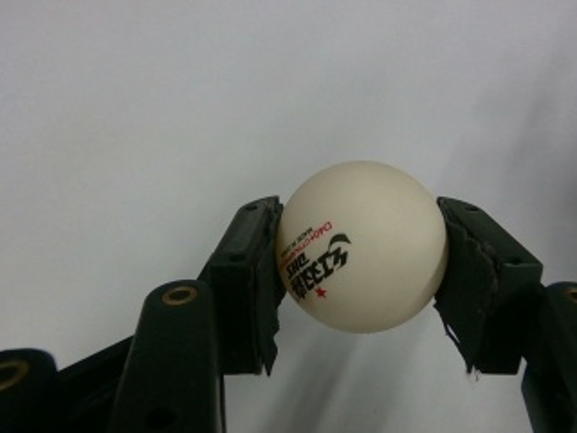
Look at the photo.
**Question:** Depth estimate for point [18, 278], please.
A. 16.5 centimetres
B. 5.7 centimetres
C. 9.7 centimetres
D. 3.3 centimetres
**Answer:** A. 16.5 centimetres

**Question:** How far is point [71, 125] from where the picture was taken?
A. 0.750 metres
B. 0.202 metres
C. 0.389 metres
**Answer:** B. 0.202 metres

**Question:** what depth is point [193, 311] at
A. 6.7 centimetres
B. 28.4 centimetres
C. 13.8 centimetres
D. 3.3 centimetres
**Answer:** A. 6.7 centimetres

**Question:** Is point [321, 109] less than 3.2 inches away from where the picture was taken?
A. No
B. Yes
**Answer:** A. No

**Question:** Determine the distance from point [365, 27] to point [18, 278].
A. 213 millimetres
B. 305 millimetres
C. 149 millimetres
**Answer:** A. 213 millimetres

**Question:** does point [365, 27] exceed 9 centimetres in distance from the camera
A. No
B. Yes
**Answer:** B. Yes

